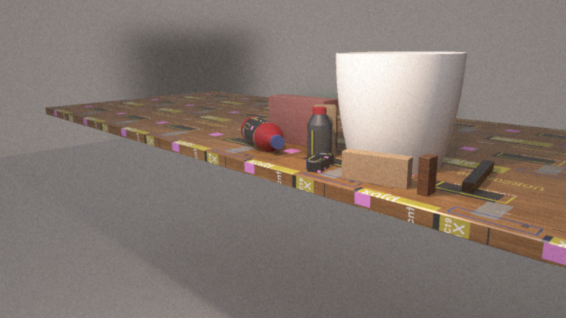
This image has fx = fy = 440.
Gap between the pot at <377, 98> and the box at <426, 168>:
3.1 inches
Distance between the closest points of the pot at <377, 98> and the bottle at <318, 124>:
0.8 inches
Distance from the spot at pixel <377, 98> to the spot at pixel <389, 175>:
5.5 inches
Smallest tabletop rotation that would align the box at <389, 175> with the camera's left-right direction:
34 degrees
